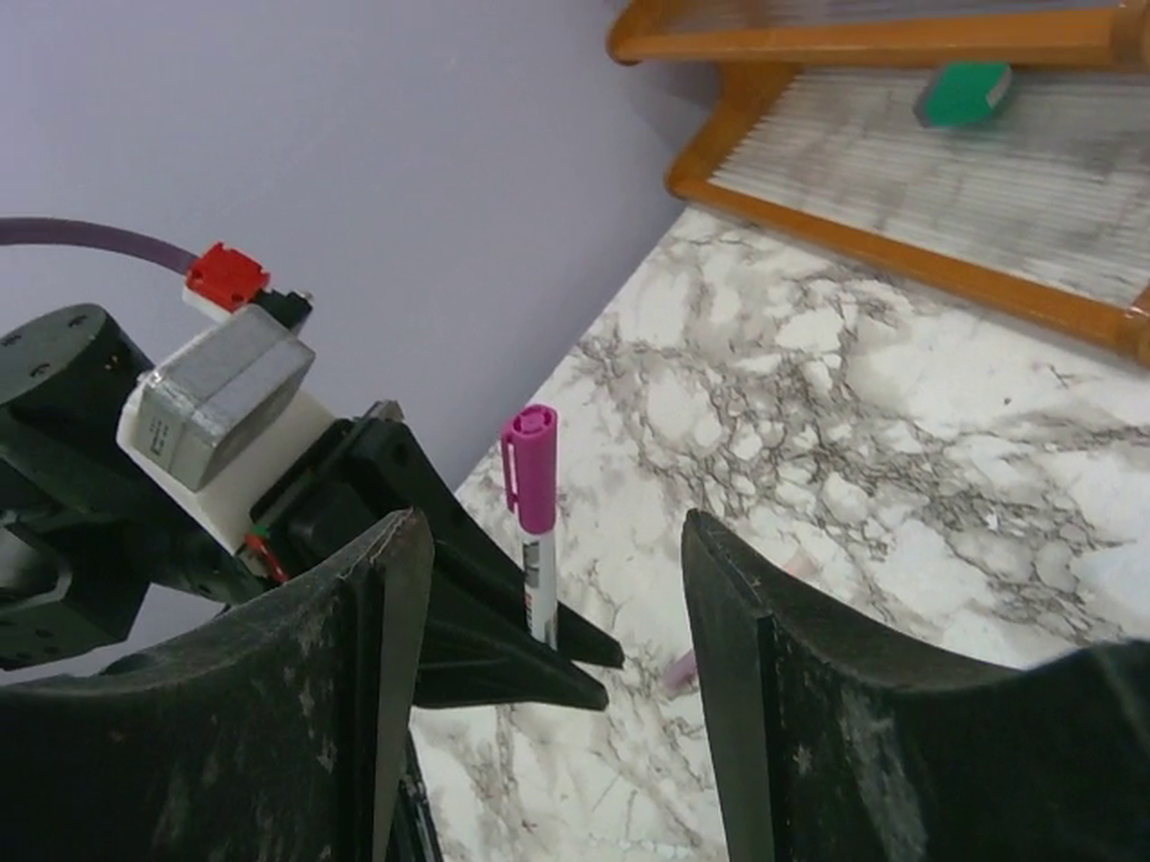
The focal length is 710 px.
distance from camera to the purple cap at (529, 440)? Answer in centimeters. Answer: 17.8
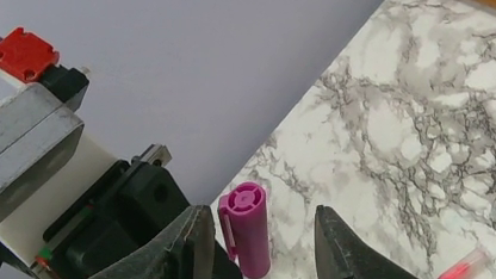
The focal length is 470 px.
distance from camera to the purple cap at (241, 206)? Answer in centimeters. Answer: 13.9
